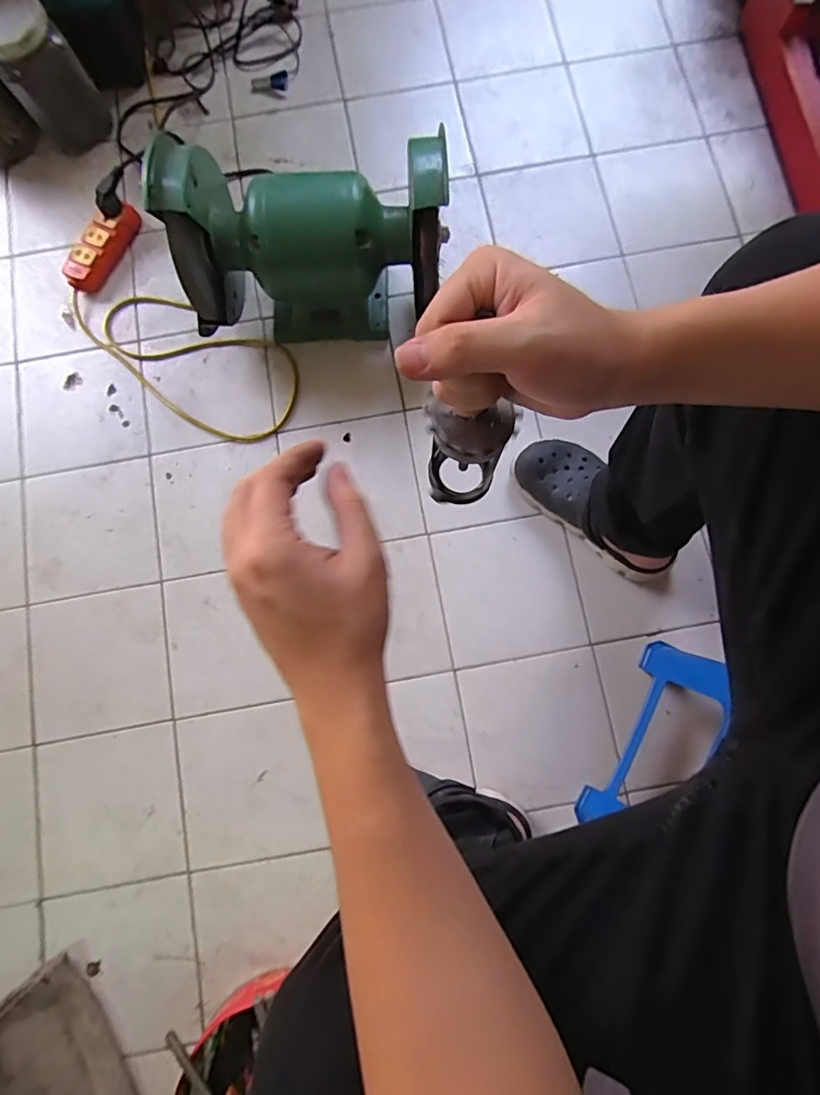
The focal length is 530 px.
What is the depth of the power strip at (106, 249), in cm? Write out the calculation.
Opposite edges: (129, 204), (73, 289)
True size ≈ 16.4 cm
Apparent size = √((129 - 73)² + (289 - 204)²) = 102 px
Distance from the camera = focal length × true size / apparent size = 530 × 16.4 / 102 = 85.2 cm
